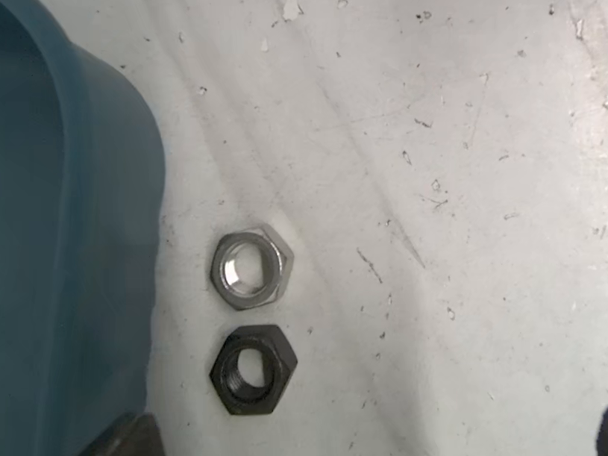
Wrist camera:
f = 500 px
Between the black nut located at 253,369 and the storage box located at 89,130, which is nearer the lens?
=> the storage box
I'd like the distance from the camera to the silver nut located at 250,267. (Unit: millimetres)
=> 176 millimetres
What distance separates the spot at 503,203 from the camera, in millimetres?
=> 162 millimetres
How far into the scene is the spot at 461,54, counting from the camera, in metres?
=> 0.160 metres
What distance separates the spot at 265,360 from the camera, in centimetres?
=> 17.5 centimetres
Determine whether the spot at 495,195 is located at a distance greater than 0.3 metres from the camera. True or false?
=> false
